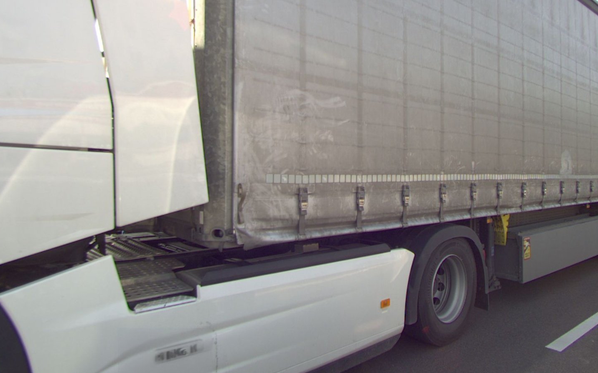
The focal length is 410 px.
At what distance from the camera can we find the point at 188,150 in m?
2.09

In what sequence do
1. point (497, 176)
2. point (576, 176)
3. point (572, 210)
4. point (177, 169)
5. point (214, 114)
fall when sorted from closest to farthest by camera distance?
point (177, 169) → point (214, 114) → point (497, 176) → point (576, 176) → point (572, 210)

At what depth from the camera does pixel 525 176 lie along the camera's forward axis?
14.6 ft

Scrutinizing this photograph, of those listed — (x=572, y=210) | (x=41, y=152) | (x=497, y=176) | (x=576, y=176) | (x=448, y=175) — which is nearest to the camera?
(x=41, y=152)

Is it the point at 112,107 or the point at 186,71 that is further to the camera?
the point at 186,71

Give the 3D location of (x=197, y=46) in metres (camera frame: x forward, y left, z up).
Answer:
(2.09, 0.52, 0.69)

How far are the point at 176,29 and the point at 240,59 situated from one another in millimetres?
372

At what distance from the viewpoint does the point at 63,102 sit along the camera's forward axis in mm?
1775

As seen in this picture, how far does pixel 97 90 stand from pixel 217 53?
670 millimetres

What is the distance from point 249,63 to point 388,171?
4.20 ft

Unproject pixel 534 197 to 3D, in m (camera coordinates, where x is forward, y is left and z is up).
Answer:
(4.63, -2.64, -0.12)

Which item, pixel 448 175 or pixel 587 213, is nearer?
pixel 448 175

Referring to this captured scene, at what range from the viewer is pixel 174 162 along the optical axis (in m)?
2.06

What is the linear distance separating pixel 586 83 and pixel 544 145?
65.5 inches

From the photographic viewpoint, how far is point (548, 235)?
502 cm

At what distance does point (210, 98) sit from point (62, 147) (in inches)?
31.0

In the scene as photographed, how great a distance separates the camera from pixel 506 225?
18.0 ft

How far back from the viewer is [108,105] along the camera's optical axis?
1893 millimetres

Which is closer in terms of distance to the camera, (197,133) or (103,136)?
(103,136)

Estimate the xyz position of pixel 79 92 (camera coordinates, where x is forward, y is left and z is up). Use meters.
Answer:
(1.80, 0.95, 0.39)

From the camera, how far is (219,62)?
2.24 metres

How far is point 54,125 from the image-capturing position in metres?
1.76

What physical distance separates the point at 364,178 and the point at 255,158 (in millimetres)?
816
